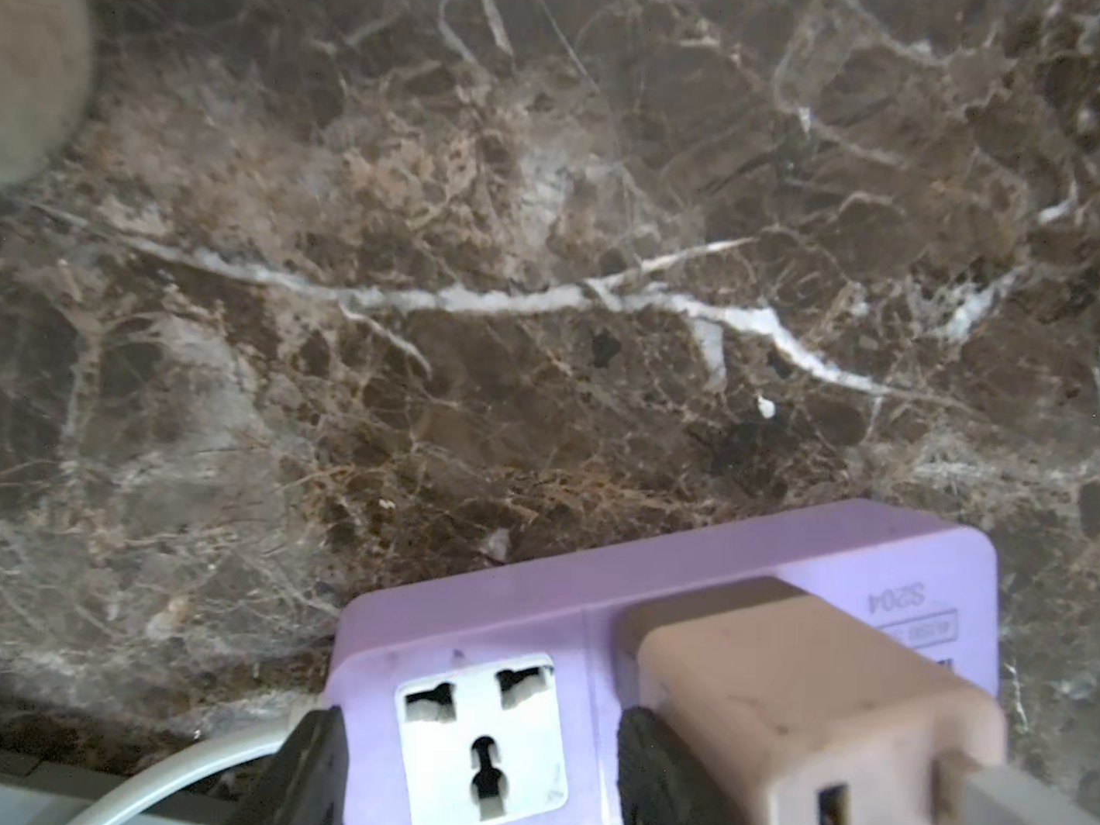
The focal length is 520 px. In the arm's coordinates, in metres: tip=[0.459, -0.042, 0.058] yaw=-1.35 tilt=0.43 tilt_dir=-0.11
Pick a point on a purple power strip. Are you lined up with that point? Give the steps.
Purple power strip: at (894, 564)
Spot straight below the gripper: (466, 698)
Error right in the image: about 0.098 m
Error up in the image: about 0.023 m
Image right, in the arm's axes = (cos(yaw), sin(yaw)) = (cos(-1.35), sin(-1.35)) = (0.219, -0.976)
Image up, in the arm's axes = (-sin(yaw), cos(yaw)) = (0.976, 0.219)
Move = error right * image right + error up * image up = 0.098 * (0.219, -0.976) + 0.023 * (0.976, 0.219) = (0.044, -0.091) m
Target = tip + move = (0.459, -0.042) + (0.044, -0.091) = (0.503, -0.133) m
Distance to move = sqrt(0.044^2 + (-0.091)^2) = 0.101 m
Lined up (within 0.02 m)? 0.101 >= 0.02, so no
